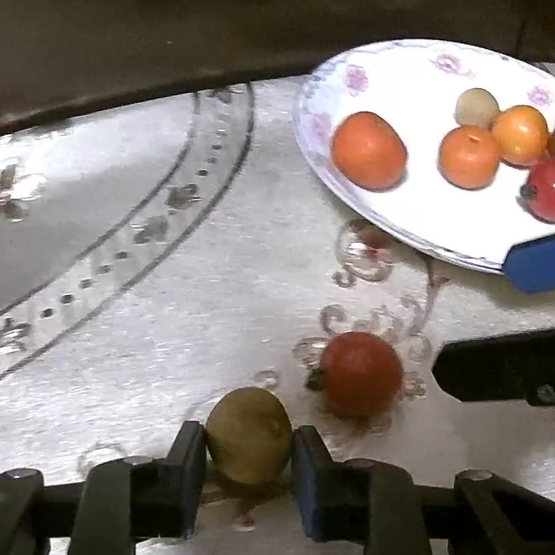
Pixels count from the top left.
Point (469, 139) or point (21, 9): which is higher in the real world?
point (21, 9)
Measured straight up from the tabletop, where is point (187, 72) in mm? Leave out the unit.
18
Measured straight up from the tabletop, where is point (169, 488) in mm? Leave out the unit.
65
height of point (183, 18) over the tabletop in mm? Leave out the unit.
53
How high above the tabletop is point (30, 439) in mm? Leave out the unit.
0
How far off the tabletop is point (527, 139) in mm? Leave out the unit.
32
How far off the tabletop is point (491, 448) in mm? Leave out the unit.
0
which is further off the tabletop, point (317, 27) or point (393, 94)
point (317, 27)
